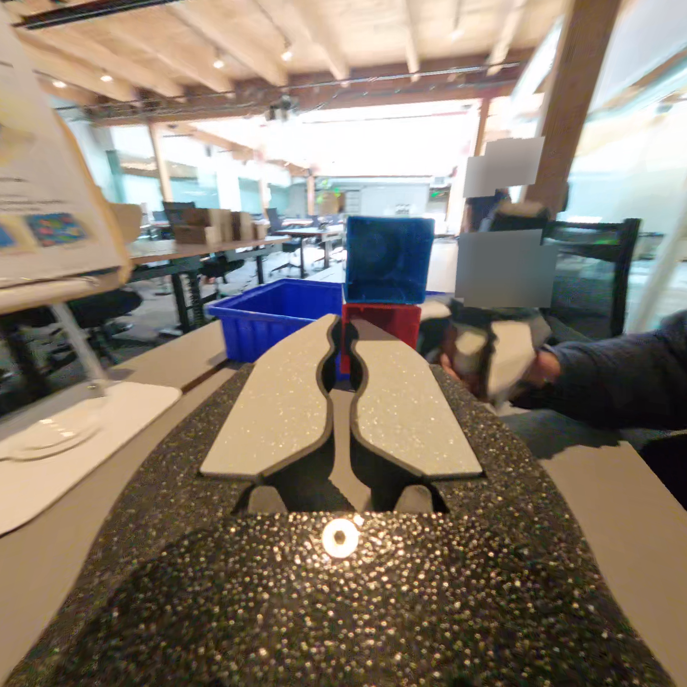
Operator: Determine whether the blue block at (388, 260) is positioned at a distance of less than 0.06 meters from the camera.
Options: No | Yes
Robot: No
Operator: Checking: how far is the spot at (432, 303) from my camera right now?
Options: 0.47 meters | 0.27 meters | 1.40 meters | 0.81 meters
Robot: 0.27 meters
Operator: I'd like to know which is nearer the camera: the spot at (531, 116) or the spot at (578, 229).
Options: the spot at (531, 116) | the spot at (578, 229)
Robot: the spot at (578, 229)
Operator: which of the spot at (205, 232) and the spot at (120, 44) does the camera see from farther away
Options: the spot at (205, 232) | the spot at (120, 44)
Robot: the spot at (120, 44)
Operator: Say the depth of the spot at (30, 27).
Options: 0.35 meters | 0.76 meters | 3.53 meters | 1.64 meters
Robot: 3.53 meters
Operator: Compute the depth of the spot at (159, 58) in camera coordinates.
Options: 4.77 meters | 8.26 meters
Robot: 4.77 meters
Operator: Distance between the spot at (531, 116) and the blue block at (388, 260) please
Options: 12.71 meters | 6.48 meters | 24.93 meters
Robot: 6.48 meters
